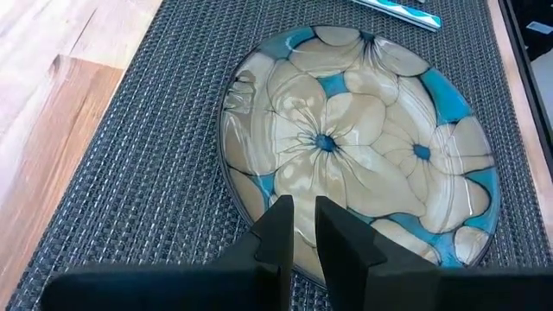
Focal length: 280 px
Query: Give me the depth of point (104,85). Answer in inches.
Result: 8
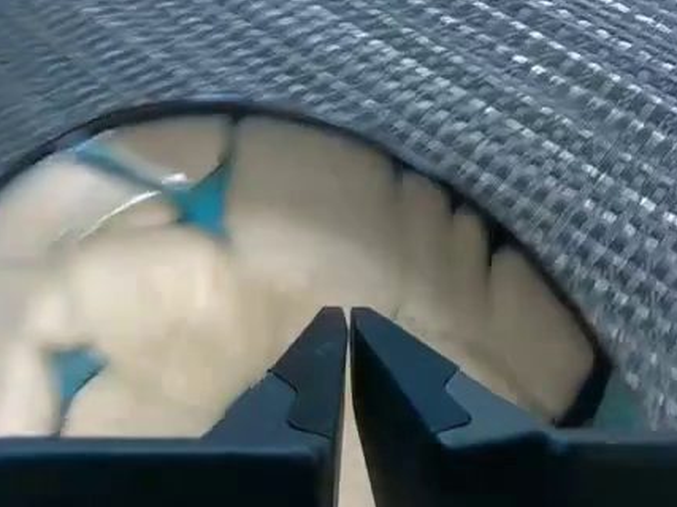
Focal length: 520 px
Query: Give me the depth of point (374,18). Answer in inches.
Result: 5
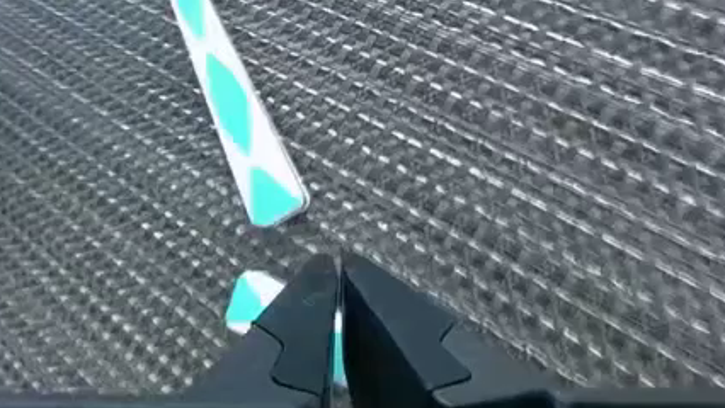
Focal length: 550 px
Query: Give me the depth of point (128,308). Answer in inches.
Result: 6
